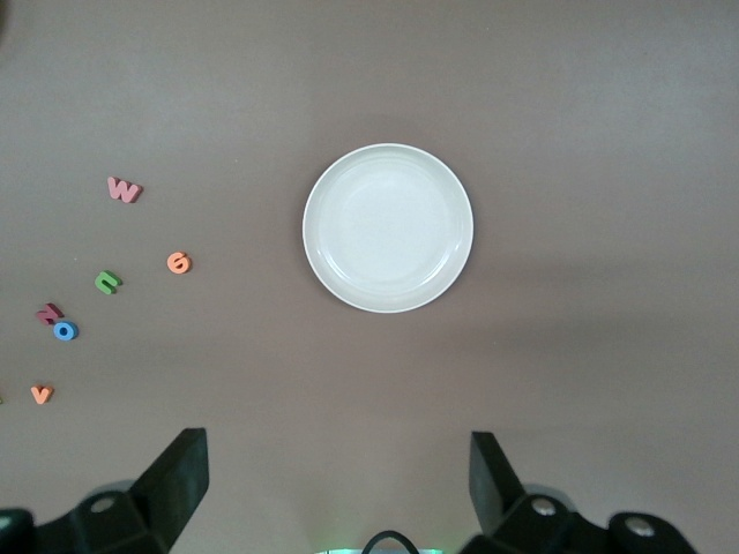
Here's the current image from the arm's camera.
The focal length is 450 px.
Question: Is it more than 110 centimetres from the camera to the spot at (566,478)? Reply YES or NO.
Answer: NO.

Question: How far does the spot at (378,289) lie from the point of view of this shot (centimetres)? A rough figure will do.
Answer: 55 centimetres.

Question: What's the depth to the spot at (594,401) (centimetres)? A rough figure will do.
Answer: 60 centimetres.

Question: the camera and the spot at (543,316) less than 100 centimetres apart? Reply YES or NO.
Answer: YES.

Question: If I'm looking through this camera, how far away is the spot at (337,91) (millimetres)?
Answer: 507 millimetres.

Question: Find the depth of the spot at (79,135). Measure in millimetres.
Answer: 518 millimetres.

